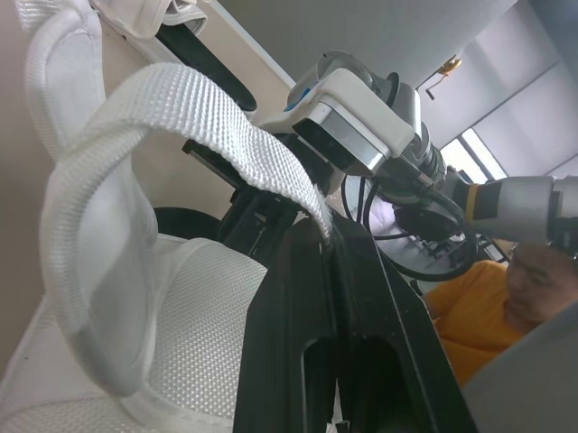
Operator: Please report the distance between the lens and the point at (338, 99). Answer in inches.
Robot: Around 6.2 in
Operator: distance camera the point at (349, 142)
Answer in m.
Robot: Around 0.163 m
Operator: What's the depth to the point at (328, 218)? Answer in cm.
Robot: Around 8.2 cm
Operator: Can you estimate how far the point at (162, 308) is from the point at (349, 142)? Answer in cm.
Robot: Around 10.4 cm
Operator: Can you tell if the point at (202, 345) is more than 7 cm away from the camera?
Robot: Yep
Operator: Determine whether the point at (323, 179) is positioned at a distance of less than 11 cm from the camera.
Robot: Nope
